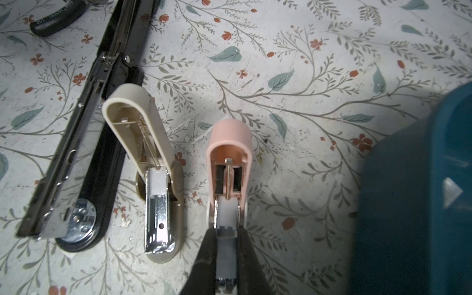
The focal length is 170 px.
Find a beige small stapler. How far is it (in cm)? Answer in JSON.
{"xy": [131, 116], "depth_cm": 8.8}
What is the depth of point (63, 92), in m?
0.167
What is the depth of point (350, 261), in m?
0.119
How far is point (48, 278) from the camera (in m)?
0.121
